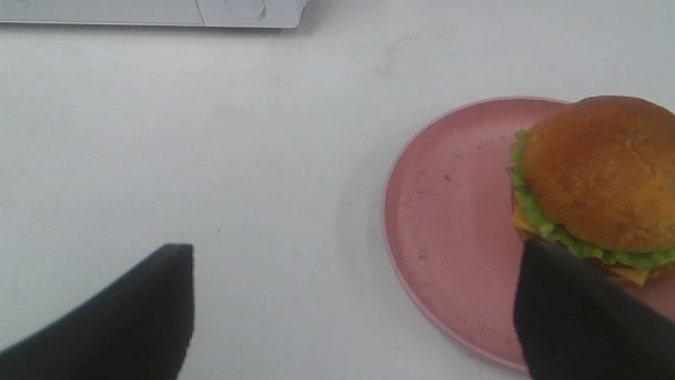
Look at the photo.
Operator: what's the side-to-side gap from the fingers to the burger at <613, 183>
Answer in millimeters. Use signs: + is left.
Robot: -145
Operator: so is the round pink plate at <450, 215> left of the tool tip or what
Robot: nope
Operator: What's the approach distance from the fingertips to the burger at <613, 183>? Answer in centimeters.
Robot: 17.2
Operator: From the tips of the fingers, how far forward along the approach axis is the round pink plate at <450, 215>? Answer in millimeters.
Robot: 251
